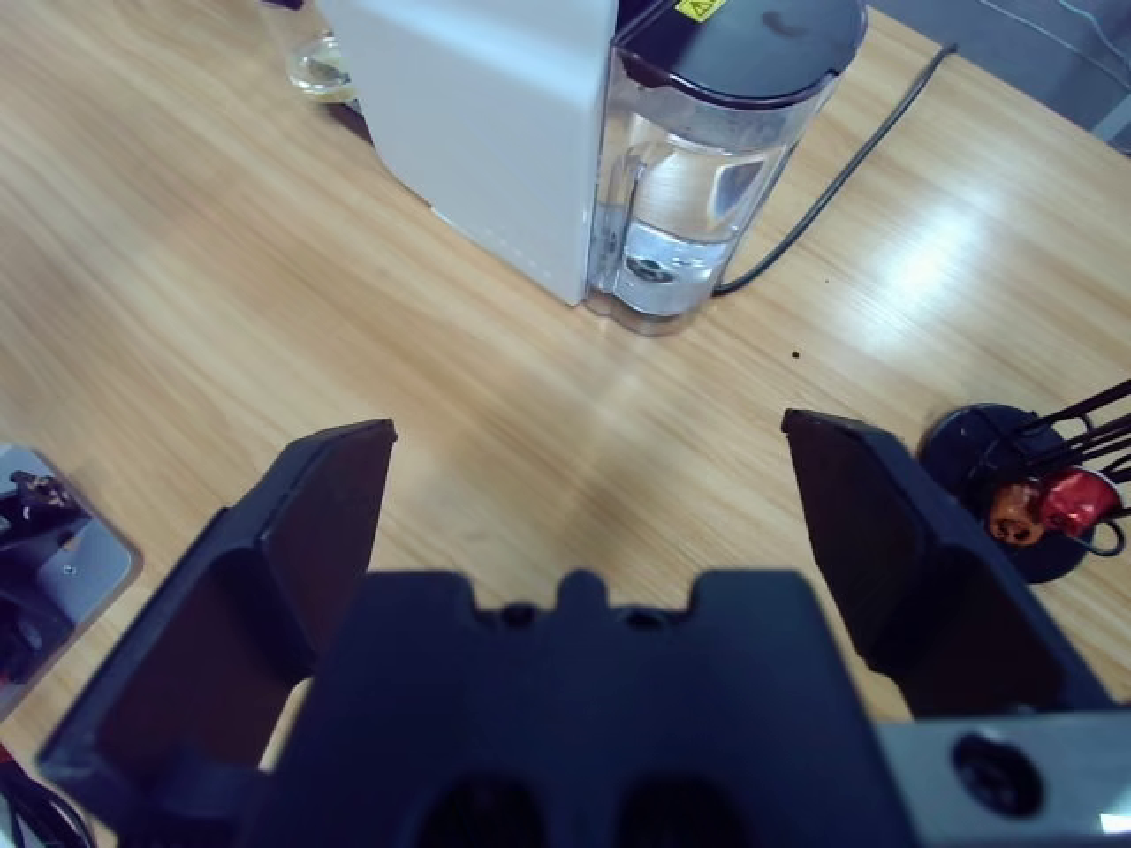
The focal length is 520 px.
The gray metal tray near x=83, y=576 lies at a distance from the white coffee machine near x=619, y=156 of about 0.343m.
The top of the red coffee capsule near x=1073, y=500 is 0.073m above the table.
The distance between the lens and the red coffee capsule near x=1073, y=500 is 0.247m.
